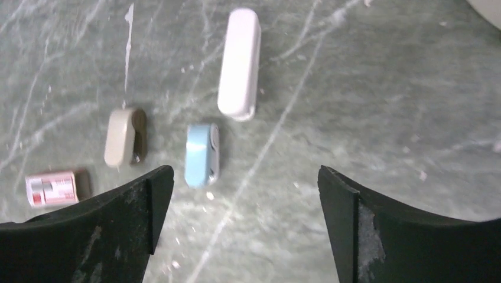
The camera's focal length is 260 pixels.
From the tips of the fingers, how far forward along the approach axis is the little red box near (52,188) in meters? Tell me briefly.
Looks like 0.067 m.
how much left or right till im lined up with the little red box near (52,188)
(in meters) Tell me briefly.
Just about 0.235 m to the left.
